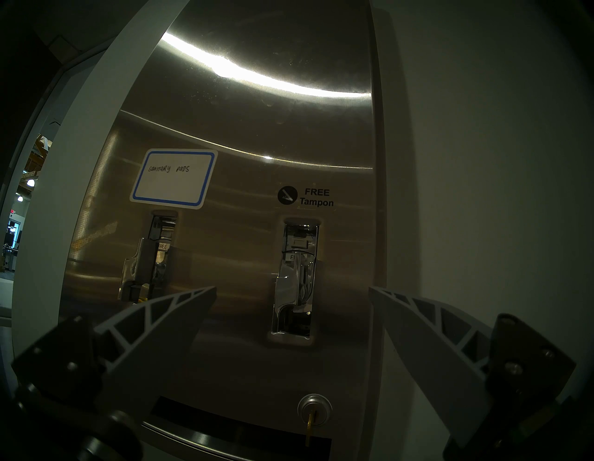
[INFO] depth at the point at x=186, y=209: 192mm
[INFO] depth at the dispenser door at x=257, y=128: 203mm
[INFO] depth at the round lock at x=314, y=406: 137mm
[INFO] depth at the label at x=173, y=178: 202mm
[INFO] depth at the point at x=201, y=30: 270mm
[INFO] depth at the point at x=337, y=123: 193mm
